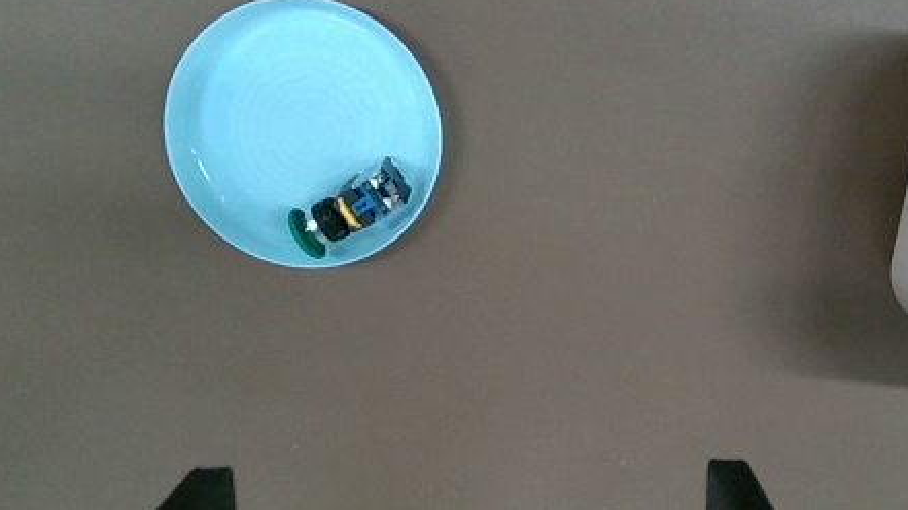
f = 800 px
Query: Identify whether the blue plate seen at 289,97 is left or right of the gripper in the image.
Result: left
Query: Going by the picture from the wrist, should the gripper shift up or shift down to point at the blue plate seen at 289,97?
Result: up
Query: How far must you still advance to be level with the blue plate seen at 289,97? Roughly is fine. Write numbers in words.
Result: fifteen inches
